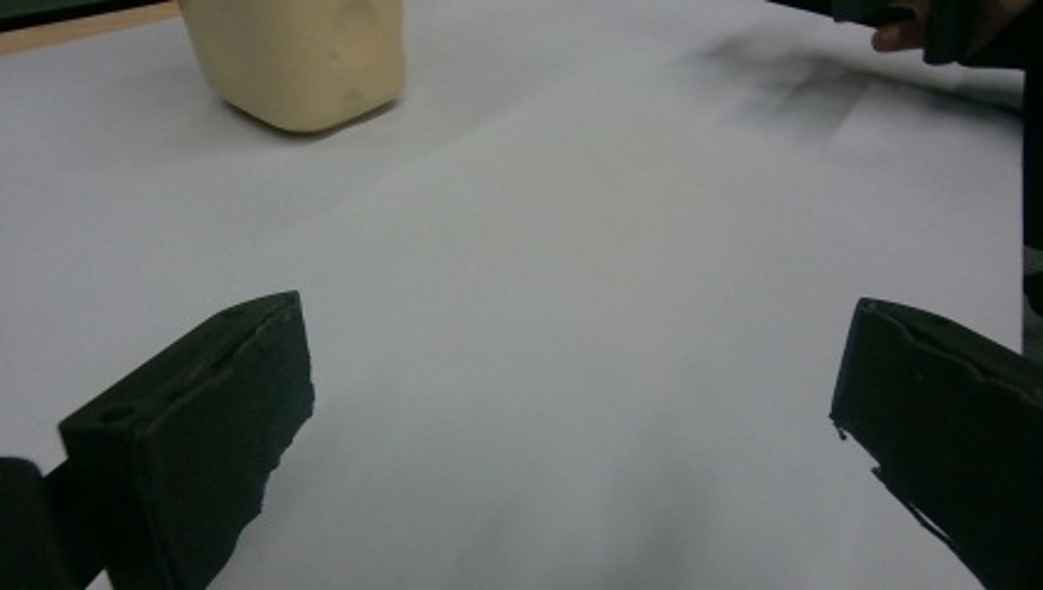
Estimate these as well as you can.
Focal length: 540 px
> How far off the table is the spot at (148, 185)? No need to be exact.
Approx. 0 cm
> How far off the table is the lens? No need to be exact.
Approx. 14 cm
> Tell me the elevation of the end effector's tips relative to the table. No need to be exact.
Approx. 6 cm
